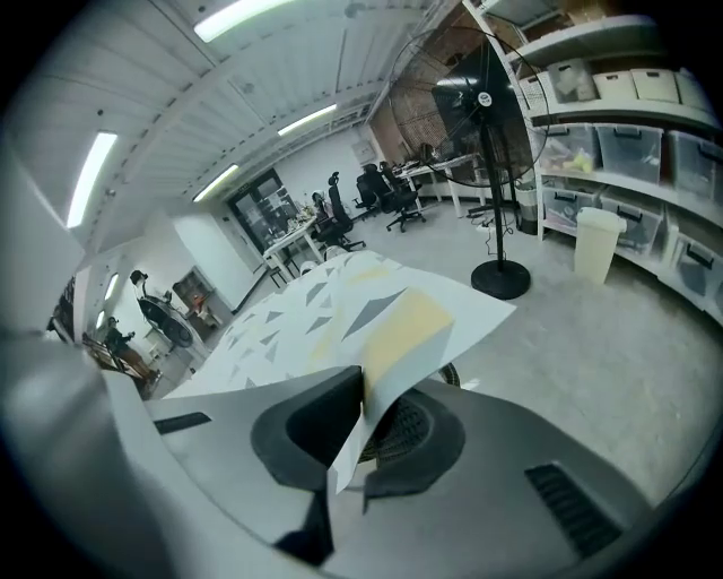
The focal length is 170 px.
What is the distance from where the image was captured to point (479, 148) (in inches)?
66.17

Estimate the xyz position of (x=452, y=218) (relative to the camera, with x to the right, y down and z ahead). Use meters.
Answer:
(1.345, -0.995, 2.282)

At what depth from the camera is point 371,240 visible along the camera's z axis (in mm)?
3040

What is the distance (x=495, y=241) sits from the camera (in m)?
1.420

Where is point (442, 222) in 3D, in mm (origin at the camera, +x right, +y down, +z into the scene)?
(1201, -950, 2340)

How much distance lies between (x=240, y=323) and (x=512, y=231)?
2302 millimetres

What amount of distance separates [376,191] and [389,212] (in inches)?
15.49

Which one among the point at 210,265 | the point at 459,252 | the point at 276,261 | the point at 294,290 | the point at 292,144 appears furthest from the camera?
the point at 292,144

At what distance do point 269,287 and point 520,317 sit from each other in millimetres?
4188

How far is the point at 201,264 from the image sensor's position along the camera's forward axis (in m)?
2.871

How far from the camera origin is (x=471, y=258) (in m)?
1.423

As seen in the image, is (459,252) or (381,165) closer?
(459,252)

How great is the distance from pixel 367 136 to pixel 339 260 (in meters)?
5.559

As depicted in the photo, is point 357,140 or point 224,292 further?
point 357,140

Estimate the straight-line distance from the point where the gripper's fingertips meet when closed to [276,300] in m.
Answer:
0.641

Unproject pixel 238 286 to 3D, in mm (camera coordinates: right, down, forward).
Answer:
(-3084, 18, 3794)

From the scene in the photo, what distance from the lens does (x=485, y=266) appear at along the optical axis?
1159 mm

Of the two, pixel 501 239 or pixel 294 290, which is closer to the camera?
pixel 294 290

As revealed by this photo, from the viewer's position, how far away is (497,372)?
0.645m

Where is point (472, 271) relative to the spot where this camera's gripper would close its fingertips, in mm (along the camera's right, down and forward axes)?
(865, -161, 1084)

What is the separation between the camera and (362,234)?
3.626 m

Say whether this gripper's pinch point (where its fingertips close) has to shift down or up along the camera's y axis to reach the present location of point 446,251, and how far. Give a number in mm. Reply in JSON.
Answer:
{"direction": "up", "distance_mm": 416}

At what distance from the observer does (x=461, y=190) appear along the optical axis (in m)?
2.563

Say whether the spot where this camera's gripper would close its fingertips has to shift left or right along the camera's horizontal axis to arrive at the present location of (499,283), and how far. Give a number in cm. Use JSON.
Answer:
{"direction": "right", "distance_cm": 92.1}

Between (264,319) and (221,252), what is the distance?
4556 mm

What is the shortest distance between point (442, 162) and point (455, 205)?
0.714 meters

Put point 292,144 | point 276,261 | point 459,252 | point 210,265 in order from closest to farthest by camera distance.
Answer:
point 459,252
point 276,261
point 210,265
point 292,144
